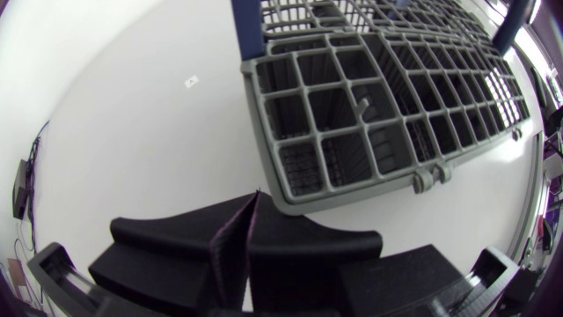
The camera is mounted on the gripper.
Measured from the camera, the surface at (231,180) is 187 millimeters away.
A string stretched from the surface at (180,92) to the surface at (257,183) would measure 160 millimeters.
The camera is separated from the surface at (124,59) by 303 millimeters.
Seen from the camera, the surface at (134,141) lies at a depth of 221 millimeters.
